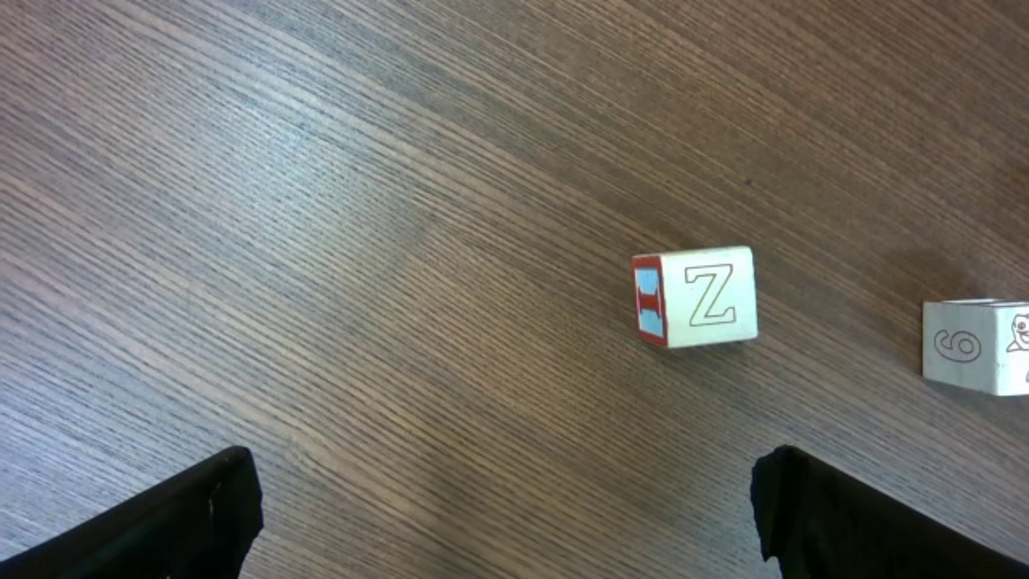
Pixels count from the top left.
Q: Grasp planning: width of the pale cube seen at [695, 283] (mm)?
A: 37
